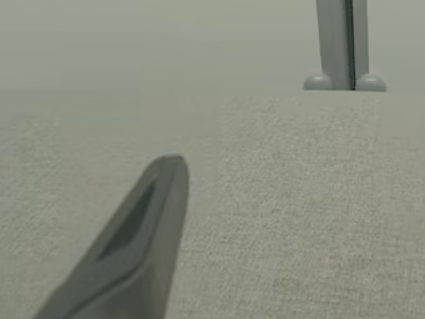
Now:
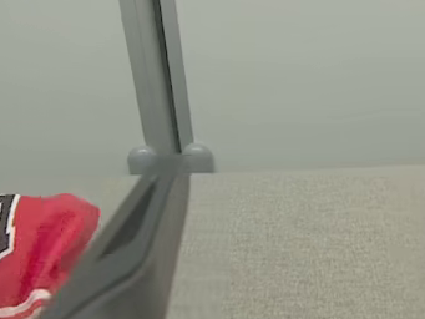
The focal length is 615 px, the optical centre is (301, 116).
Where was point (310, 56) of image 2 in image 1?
out of view
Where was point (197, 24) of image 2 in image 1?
out of view
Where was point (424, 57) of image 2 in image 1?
out of view
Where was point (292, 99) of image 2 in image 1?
out of view
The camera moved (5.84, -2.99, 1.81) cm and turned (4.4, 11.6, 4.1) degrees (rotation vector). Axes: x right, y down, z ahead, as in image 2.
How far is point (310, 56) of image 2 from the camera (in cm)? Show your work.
Same point in image 1: out of view, so can't triangulate
Depth by eye: about 73.9 cm
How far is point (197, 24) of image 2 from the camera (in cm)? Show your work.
Same point in image 1: out of view, so can't triangulate
Depth by eye: about 72.7 cm
